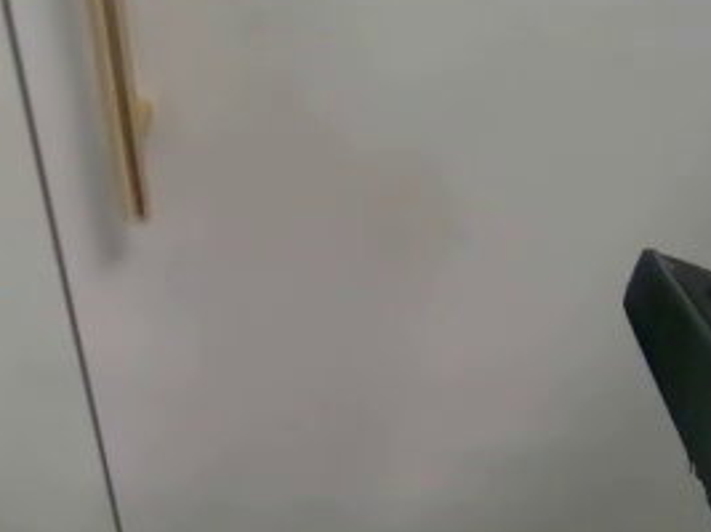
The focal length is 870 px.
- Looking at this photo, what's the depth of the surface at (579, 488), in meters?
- approximately 0.435 meters
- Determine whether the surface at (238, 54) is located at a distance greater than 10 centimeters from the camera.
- yes
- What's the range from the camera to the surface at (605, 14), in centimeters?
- approximately 26.6 centimeters
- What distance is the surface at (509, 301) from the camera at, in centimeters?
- approximately 34.5 centimeters
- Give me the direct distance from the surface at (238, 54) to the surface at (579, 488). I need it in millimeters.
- approximately 284 millimeters
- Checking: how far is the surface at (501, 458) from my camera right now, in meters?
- approximately 0.417 meters
